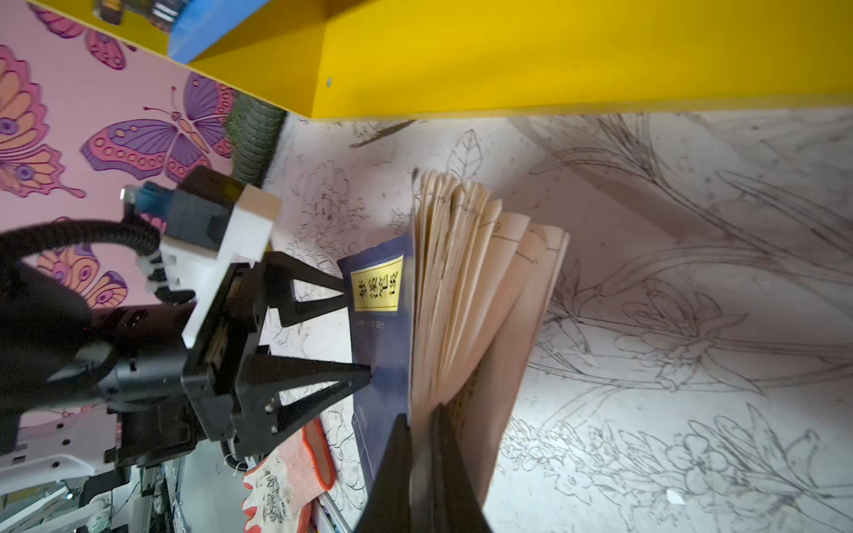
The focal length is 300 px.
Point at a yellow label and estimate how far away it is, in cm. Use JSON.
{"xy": [377, 280], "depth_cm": 22.3}
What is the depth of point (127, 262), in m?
0.567
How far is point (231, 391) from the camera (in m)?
0.171
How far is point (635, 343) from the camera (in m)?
0.143
